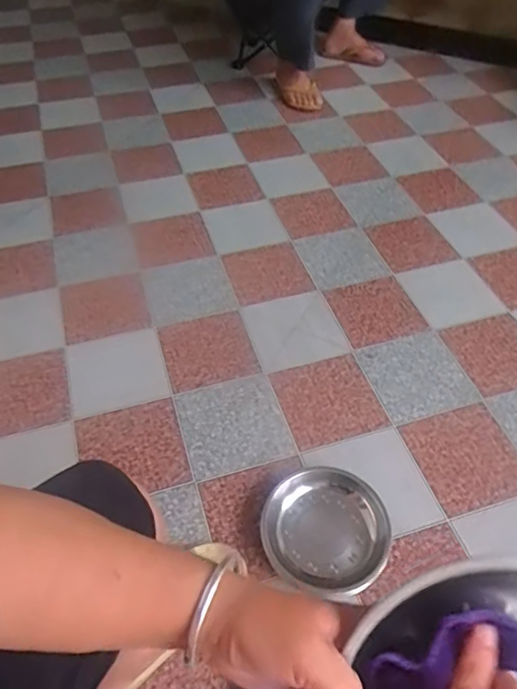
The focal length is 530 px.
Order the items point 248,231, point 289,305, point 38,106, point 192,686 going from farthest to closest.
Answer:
point 38,106, point 248,231, point 289,305, point 192,686

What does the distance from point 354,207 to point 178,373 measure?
0.65 metres

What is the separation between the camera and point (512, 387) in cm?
103.6

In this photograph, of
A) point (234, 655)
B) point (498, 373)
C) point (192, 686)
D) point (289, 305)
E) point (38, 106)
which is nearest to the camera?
point (234, 655)

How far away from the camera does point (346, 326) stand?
1.13 metres

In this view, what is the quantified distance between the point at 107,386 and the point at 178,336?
18.2 centimetres

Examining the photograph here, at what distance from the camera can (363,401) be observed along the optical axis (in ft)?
3.34

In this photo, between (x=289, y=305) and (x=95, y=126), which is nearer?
(x=289, y=305)

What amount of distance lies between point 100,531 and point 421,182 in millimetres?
1358

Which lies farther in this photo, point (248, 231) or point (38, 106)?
point (38, 106)

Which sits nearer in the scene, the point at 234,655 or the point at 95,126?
the point at 234,655

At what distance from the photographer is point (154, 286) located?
47.16 inches

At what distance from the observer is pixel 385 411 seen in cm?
100.3

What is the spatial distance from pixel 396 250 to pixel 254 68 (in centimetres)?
88.4

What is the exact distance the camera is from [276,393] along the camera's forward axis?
3.408 ft

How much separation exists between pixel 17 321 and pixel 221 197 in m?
0.61

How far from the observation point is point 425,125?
1.67 meters

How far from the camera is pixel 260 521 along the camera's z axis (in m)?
0.85

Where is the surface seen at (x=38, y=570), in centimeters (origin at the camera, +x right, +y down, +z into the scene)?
(-12.3, 12.6, 29.8)

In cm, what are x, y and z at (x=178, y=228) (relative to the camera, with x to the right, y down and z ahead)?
(-20.1, -29.0, 133.8)

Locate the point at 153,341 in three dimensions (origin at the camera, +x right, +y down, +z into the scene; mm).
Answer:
(-225, -7, 1138)

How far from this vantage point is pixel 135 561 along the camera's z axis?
31.5 centimetres

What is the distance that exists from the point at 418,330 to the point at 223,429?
1.538 ft
